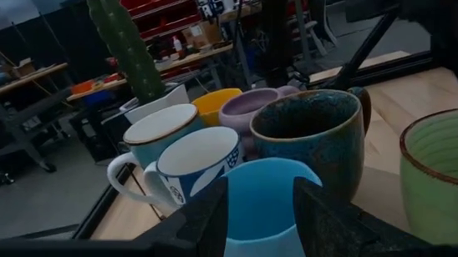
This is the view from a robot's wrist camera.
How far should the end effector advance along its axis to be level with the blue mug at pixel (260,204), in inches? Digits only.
4.1
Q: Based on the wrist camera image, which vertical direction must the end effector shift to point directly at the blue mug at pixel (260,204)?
down
